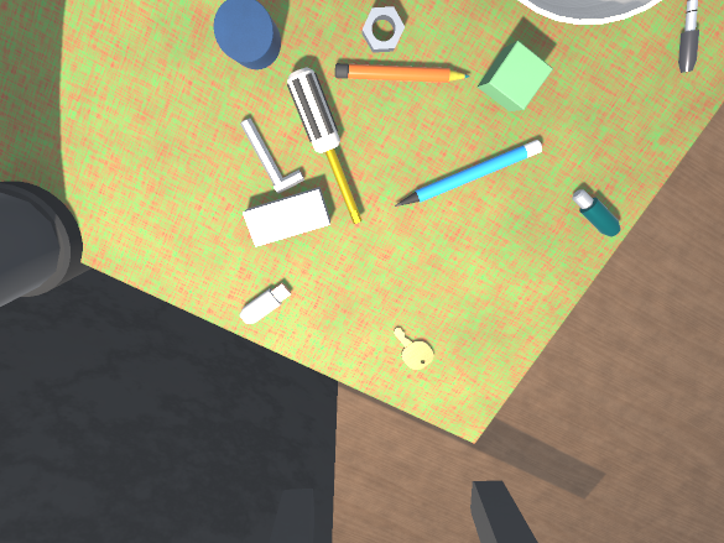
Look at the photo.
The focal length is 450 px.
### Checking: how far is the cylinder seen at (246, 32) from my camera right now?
Around 29.2 cm.

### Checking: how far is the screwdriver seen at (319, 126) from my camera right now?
Around 32.5 cm.

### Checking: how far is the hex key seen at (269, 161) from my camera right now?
Around 34.4 cm.

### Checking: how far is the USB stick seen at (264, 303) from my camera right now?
Around 37.4 cm.

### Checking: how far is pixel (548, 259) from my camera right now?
Around 38.2 cm.

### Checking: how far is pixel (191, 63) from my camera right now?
Around 33.0 cm.

